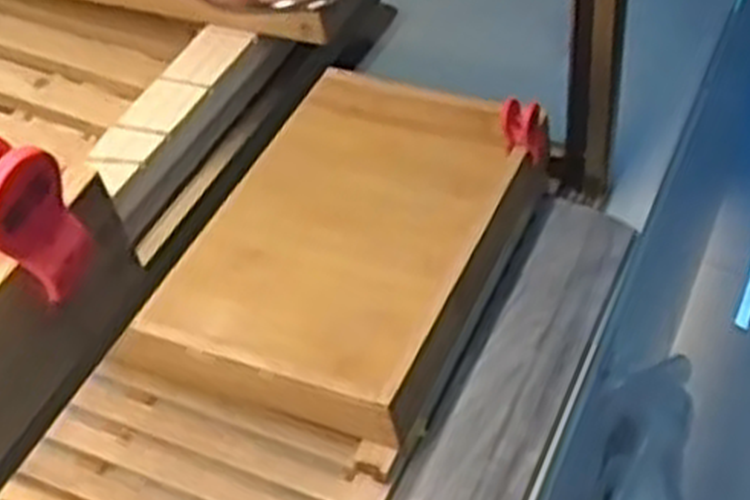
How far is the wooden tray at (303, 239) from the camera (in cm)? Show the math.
Edge pixels: (429, 89), (260, 408)
Physical size ≈ 28.8 cm
Size in the image = √((429 - 260)² + (408 - 89)²) = 361 px
Focal length ≈ 1100 px
Depth = focal length · physical size / size in the image = 1100 · 28.8 / 361 = 87.8 cm
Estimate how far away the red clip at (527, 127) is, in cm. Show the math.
Edge pixels: (533, 101), (533, 163)
Physical size ≈ 5.0 cm
Size in the image = 163 - 101 = 62 px
Depth = focal length · physical size / size in the image = 1100 · 5.0 / 62 = 88.7 cm
